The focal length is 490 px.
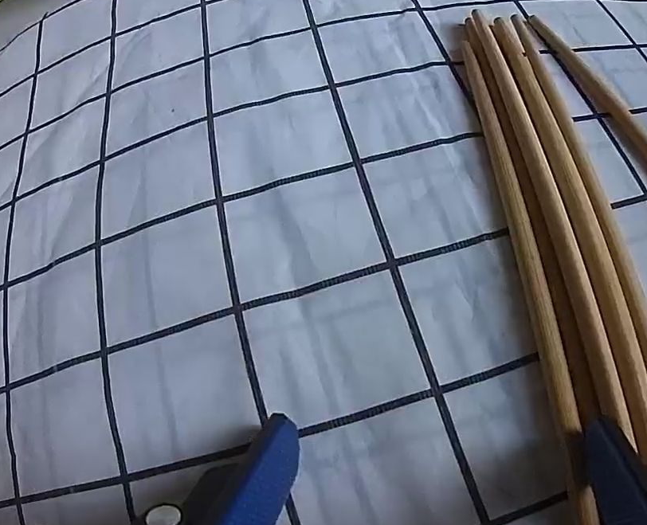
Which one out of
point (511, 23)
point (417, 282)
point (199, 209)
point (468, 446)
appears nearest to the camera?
point (468, 446)

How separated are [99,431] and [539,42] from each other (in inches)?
8.62

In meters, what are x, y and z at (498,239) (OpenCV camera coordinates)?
(0.052, -0.007, 0.140)

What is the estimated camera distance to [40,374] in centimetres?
14.3

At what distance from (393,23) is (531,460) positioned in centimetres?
17.6

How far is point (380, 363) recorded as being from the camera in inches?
5.10

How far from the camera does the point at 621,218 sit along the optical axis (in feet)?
0.455

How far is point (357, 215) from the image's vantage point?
5.91 inches

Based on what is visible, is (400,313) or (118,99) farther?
(118,99)

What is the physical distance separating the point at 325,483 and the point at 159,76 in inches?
6.74

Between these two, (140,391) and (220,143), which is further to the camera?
(220,143)

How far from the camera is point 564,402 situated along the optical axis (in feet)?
0.370

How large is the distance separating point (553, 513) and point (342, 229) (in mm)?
102

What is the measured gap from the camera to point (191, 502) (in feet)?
0.281

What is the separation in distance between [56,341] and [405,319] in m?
0.116

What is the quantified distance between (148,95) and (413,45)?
110mm

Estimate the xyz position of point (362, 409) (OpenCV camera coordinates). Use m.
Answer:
(0.009, 0.038, 0.125)

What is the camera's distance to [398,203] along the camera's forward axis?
150mm

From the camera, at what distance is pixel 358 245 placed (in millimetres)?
146

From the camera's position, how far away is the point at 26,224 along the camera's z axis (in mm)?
171

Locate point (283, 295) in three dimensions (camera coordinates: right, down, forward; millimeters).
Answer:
(-12, 10, 142)

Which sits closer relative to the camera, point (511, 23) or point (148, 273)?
point (148, 273)

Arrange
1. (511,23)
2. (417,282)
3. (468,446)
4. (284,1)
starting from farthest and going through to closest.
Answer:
(284,1) > (511,23) > (417,282) > (468,446)
